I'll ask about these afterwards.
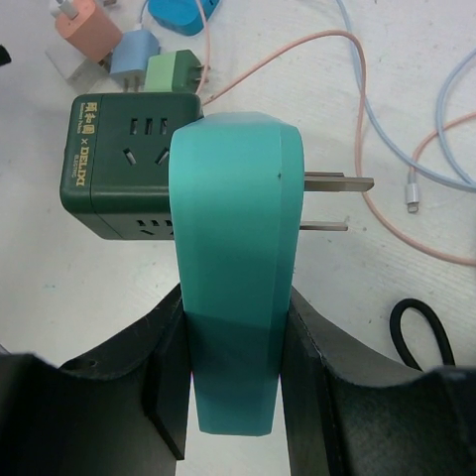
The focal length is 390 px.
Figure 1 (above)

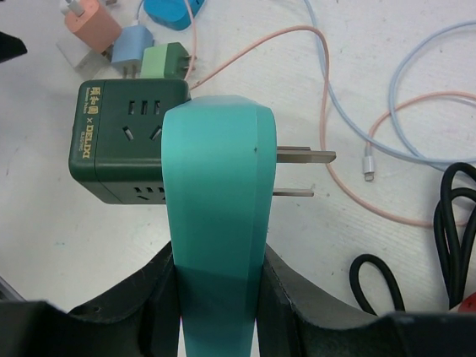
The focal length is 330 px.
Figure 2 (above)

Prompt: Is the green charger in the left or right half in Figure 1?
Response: left

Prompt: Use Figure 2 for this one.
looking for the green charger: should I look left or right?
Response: left

